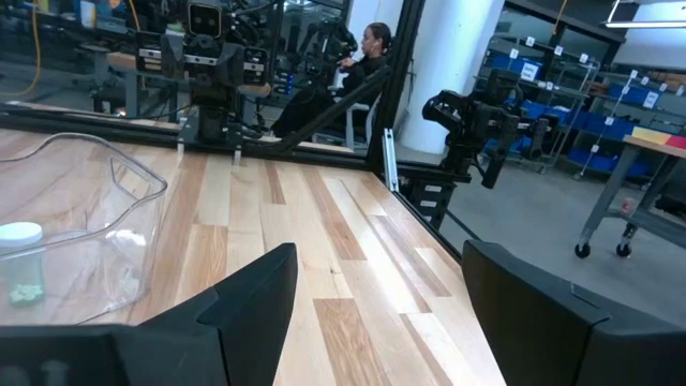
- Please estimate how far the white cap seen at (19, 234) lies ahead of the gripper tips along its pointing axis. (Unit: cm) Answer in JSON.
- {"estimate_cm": 13.6}
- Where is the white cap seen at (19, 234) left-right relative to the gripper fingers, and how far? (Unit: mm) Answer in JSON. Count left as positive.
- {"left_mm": 256}
